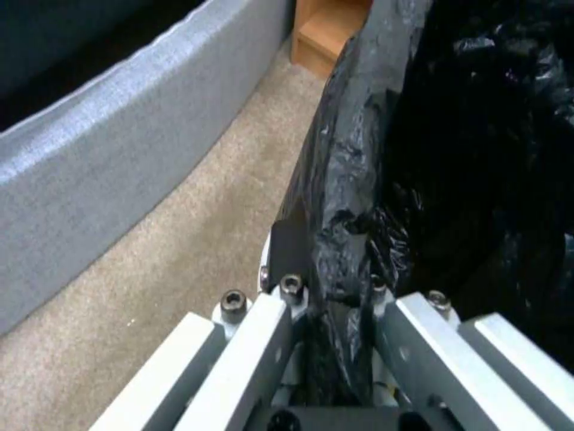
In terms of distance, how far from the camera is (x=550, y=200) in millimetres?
201

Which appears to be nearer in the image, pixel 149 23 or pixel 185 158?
pixel 149 23

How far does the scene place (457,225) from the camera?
25.0 cm

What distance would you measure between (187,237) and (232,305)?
1.397 feet

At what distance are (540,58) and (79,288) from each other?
1.841 ft

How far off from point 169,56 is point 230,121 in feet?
0.654

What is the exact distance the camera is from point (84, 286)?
1.442ft

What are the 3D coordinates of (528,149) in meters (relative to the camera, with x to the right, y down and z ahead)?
(0.172, -0.036, 0.206)

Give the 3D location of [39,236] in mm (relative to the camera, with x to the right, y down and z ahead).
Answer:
(-313, 19, 364)

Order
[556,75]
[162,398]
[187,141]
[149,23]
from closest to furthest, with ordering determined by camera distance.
[162,398]
[556,75]
[149,23]
[187,141]

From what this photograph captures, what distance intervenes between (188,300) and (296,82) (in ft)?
1.481

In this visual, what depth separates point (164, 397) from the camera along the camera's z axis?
0.066 m

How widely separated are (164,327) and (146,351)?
3.3cm

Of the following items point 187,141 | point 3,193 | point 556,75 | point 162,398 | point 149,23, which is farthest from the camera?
point 187,141

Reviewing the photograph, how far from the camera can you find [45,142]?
32.7cm

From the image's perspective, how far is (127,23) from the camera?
0.375 meters

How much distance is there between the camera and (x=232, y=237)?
50.4cm

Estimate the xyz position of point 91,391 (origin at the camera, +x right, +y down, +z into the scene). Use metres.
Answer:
(-0.261, 0.175, 0.384)

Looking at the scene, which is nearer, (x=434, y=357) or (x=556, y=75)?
(x=434, y=357)

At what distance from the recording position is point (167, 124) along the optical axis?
0.445 meters

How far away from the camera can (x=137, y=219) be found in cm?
48.5

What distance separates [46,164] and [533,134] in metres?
0.465

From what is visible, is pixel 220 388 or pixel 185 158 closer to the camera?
pixel 220 388
